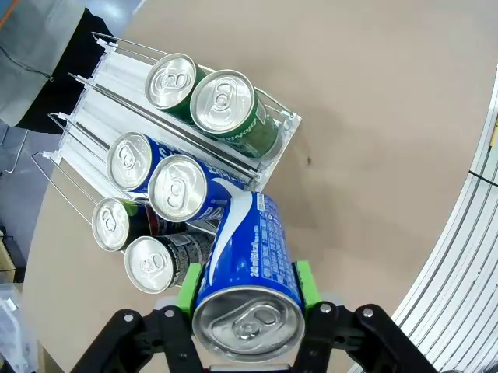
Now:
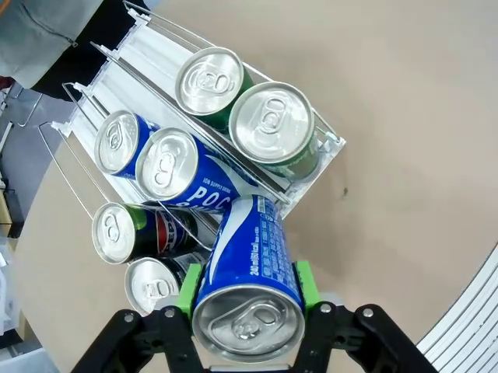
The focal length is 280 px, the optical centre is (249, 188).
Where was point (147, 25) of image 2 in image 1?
[116, 51]
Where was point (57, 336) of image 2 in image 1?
[74, 355]
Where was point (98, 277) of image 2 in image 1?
[104, 286]
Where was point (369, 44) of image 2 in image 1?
[311, 31]
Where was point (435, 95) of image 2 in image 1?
[377, 63]
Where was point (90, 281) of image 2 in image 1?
[97, 291]
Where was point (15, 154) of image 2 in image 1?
[8, 201]
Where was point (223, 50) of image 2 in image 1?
[179, 55]
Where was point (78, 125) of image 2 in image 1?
[67, 151]
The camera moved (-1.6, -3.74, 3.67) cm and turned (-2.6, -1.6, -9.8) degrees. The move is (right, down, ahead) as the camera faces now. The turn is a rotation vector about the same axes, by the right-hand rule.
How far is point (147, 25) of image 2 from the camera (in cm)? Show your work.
Match in image 1: (116, 51)
Lens distortion: too large to triangulate
Depth ≈ 38.1 cm
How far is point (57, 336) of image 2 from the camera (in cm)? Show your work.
Match in image 1: (74, 355)
Lens distortion: too large to triangulate
Depth ≈ 39.8 cm
